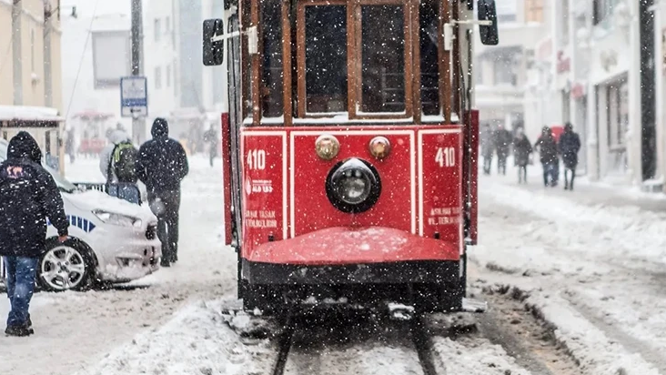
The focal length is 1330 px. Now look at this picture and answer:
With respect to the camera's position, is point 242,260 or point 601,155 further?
point 601,155

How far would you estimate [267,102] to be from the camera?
10.8 m

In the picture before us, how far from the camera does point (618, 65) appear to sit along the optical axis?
3964 cm

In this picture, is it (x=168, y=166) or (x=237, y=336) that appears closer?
(x=237, y=336)

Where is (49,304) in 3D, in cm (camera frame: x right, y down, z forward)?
(-282, 116, 1352)

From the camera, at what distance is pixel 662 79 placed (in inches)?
1329

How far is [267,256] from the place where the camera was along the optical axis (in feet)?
34.7

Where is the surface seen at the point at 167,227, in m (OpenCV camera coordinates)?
(-2.13, 0.51, 17.36)

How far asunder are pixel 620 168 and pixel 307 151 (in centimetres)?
3222

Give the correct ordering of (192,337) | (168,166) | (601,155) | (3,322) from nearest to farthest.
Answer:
(192,337), (3,322), (168,166), (601,155)

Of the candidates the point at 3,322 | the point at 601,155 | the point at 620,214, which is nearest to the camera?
the point at 3,322

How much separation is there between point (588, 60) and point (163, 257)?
1214 inches

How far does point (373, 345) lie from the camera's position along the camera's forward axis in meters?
10.7

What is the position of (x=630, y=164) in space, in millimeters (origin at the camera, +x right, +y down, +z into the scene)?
(8515, -660, 37723)

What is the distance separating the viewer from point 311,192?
34.9 ft

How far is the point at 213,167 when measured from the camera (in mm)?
60928

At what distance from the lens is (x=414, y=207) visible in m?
10.6

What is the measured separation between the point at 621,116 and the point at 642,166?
177 inches

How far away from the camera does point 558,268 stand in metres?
16.5

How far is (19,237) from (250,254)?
2.05 meters

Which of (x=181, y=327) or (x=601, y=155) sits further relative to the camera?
(x=601, y=155)

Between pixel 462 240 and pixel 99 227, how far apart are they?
17.0 ft

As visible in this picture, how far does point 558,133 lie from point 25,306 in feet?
136
